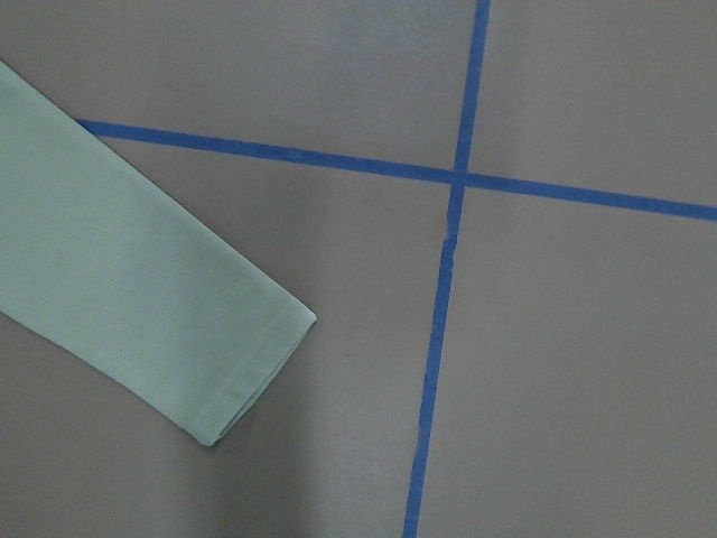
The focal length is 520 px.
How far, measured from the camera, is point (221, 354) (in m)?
0.376

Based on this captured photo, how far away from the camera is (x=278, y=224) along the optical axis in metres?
0.376

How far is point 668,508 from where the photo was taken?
1.240 feet

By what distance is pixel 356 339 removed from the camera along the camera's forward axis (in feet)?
1.237

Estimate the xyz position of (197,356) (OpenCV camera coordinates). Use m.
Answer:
(-0.118, 0.065, 0.376)

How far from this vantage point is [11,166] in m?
0.376

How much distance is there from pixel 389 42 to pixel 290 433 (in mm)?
293

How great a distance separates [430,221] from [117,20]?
0.270 metres

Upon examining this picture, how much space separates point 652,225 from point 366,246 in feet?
0.684

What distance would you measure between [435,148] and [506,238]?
0.274 feet

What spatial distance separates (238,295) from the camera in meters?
0.376

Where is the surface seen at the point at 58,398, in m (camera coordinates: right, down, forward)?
(-0.219, 0.096, 0.377)

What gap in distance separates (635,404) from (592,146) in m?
0.191

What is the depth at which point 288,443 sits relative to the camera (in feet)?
1.238

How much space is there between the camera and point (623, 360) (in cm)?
37.7

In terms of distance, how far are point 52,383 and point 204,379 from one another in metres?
0.112

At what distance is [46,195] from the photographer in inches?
14.80

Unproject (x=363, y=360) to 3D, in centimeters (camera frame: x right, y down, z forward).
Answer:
(0.3, 6.8, 37.7)
